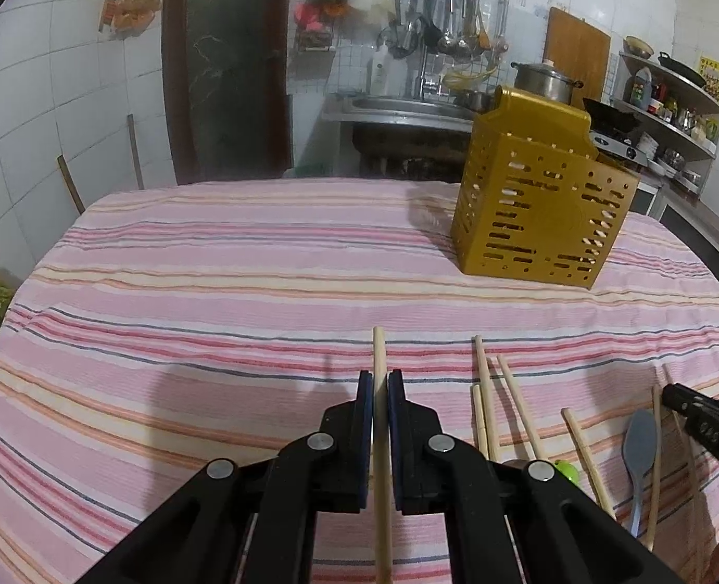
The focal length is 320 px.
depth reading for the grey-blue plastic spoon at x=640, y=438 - 14 cm
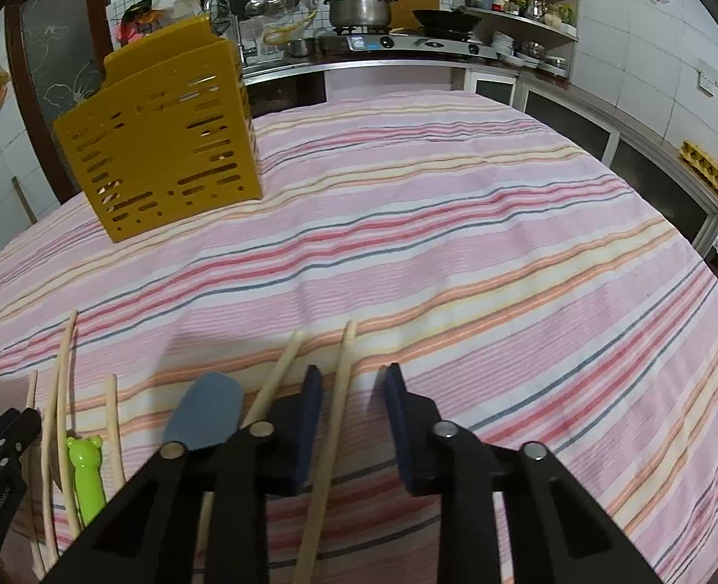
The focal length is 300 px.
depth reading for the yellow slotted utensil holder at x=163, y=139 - 16 cm
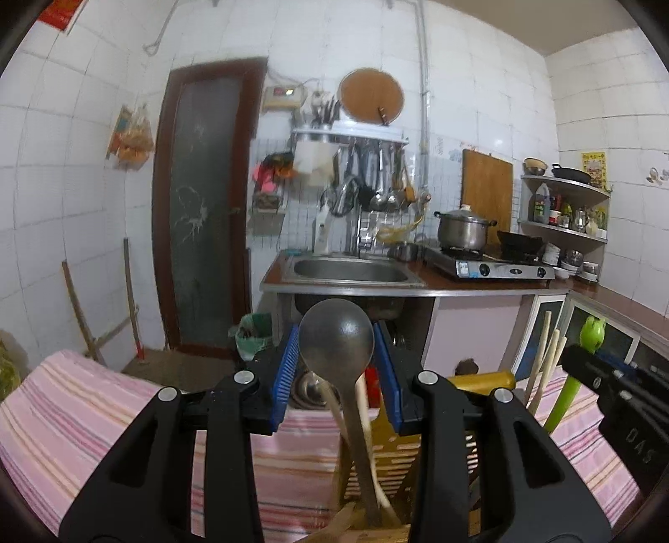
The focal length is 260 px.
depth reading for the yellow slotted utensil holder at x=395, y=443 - 14 cm
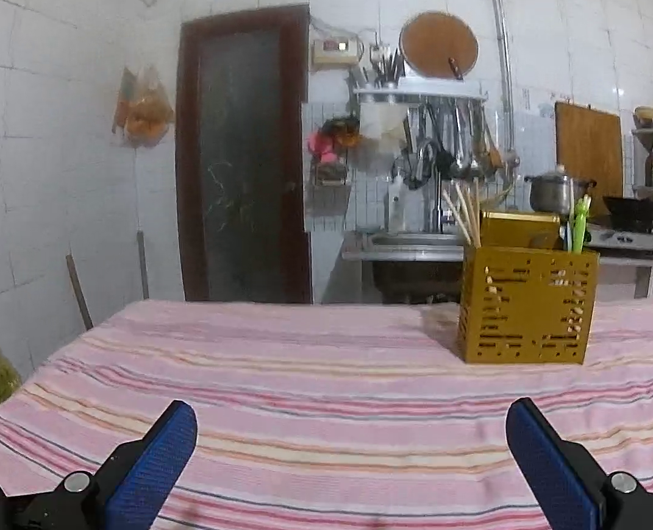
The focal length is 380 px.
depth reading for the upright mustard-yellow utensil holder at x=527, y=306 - 36 cm
